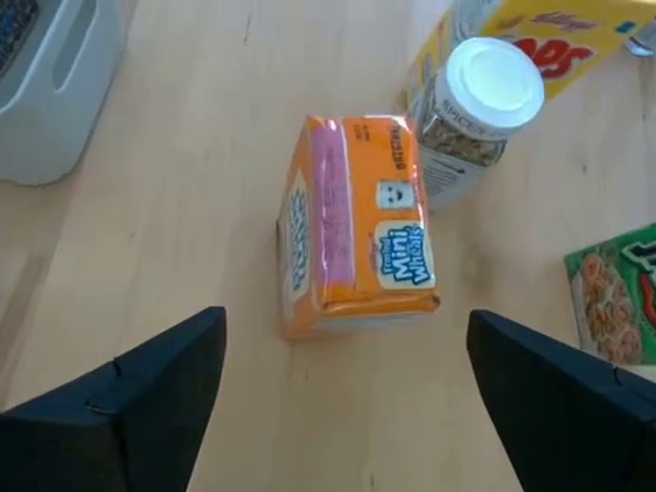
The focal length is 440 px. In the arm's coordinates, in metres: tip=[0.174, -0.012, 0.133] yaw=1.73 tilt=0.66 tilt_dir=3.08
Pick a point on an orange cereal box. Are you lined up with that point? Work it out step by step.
Orange cereal box: at (357, 224)
Where the gripper would land if lowered vertically: (281, 358)
Error right in the picture ≈ 0.011 m
Error up in the picture ≈ 0.035 m
Picture right, in the arm's axes = (cos(yaw), sin(yaw)) = (cos(1.73), sin(1.73)) = (-0.159, 0.987)
Picture up, in the arm's axes = (-sin(yaw), cos(yaw)) = (-0.987, -0.159)
Move = error right * picture right + error up * picture up = 0.011 * (-0.159, 0.987) + 0.035 * (-0.987, -0.159) = (-0.036, 0.005) m
New position = tip + move = (0.174, -0.012) + (-0.036, 0.005) = (0.138, -0.007) m
Distance to move = sqrt((-0.036)^2 + 0.005^2) = 0.036 m
Lined up (within 0.02 m)? 0.036 >= 0.02, so no
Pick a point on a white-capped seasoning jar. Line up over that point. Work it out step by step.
White-capped seasoning jar: at (480, 101)
Where the gripper would land if lowered vertically: (281, 358)
Error right in the picture ≈ 0.069 m
Error up in the picture ≈ 0.097 m
Picture right, in the arm's axes = (cos(yaw), sin(yaw)) = (cos(1.73), sin(1.73)) = (-0.159, 0.987)
Picture up, in the arm's axes = (-sin(yaw), cos(yaw)) = (-0.987, -0.159)
Move = error right * picture right + error up * picture up = 0.069 * (-0.159, 0.987) + 0.097 * (-0.987, -0.159) = (-0.107, 0.053) m
New position = tip + move = (0.174, -0.012) + (-0.107, 0.053) = (0.067, 0.041) m
Distance to move = sqrt((-0.107)^2 + 0.053^2) = 0.119 m
Lined up before the move (within 0.02 m)? 0.119 >= 0.02, so no
